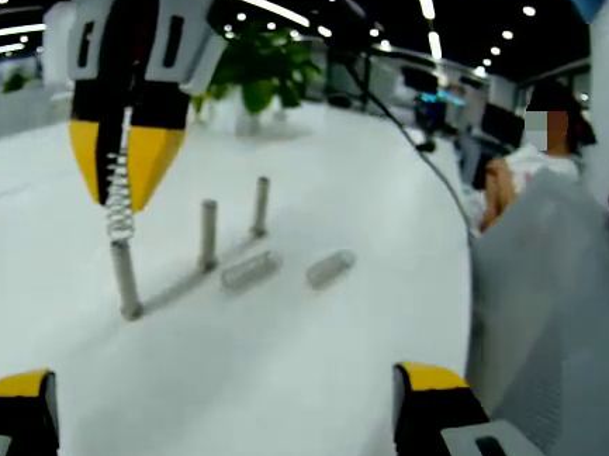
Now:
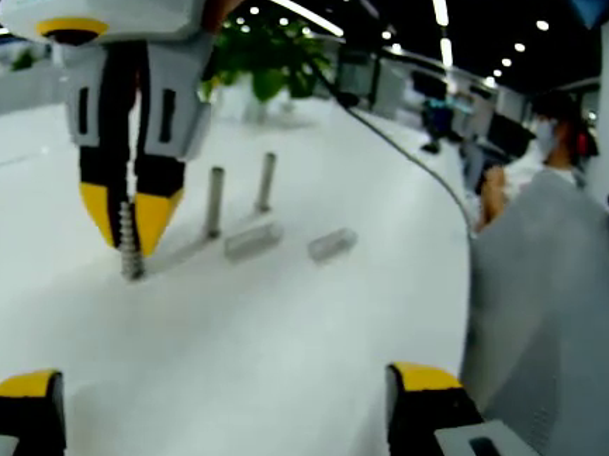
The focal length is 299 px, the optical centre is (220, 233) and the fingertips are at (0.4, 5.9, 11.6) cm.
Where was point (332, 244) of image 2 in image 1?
[330, 267]
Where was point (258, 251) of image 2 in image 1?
[256, 281]
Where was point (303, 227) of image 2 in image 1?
[300, 252]
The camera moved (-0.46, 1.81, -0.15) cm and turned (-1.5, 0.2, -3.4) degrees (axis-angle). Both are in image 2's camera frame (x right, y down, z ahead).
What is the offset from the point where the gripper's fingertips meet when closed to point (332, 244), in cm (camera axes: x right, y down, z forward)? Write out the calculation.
Match in image 1: (330, 267)
Lens distortion: too large to triangulate
Depth by eye: about 24.0 cm
Right of the camera: about 9.5 cm
Down from the camera: about 0.9 cm
From the fingertips = (right, down, depth) - fingertips = (9.5, 0.9, 24.0) - (0.4, 5.9, 11.6) = (9.1, -5.0, 12.4) cm
Between the fingers? no
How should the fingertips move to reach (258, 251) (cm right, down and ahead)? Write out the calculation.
Match in image 1: (256, 281)
Lens distortion: small
Without the rotation = (256, 281) rotated by (1.5, -0.2, 3.4) degrees = (252, 275)
Shift in y = 275 - 251 = 24 px
Pixels from centre = 275 - 233 = 42 px
Depth = (focal length * move down - pixels from centre * move ahead) / shift = (299 * 1.81 - 42 * (-0.15)) / 24 = (541.19 - (-6.3)) / 24 = 547.49 / 24 = 22.8 cm
Right of the camera = (x - centre x) * depth / focal length = (258 - 220) * 22.8 / 299 = 2.9 cm
Down from the camera = (y - centre y) * depth / focal length = (251 - 233) * 22.8 / 299 = 1.4 cm
From the fingertips = (right, down, depth) - fingertips = (2.9, 1.4, 22.8) - (0.4, 5.9, 11.6) = (2.5, -4.5, 11.2) cm
Between the fingers? no
